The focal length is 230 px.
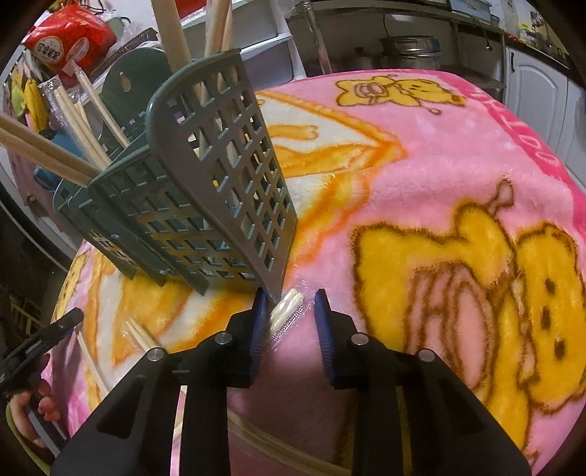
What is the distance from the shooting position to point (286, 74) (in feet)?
1.837

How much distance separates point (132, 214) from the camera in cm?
8.7

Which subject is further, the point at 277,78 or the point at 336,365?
the point at 277,78

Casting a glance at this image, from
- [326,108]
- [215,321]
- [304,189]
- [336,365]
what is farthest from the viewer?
[326,108]

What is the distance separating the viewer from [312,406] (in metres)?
0.089

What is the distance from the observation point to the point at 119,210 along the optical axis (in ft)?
0.280

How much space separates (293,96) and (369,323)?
389mm

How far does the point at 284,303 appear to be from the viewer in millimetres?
124

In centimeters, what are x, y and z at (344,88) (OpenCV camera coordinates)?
(9.4, -26.5, 31.7)

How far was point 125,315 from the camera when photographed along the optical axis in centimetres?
16.1

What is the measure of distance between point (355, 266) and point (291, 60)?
699 mm

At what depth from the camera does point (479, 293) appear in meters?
0.091

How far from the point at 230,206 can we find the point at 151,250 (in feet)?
0.232

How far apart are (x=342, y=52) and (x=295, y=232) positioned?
3.406ft

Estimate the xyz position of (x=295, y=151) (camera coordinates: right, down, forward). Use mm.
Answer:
(5, -92, 221)

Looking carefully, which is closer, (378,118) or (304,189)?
(304,189)

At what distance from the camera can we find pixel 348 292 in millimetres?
121
